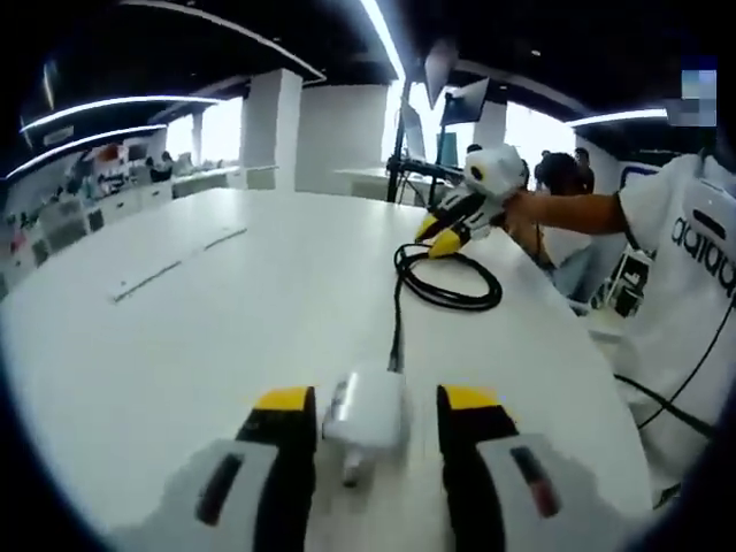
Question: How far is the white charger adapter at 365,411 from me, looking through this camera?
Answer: ~10.0 centimetres

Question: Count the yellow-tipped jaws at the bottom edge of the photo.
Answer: Two jaws

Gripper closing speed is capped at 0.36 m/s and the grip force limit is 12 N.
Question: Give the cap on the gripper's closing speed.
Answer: The closing speed is capped at 0.36 m/s.

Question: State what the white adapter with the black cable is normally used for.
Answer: It is used to supply power to an electronic device from a wall outlet.

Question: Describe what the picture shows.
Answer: A gripper's jaws surround a white adapter on a white table in an office, while a person in a white shirt holds another yellow-tipped gripper over a black cable.

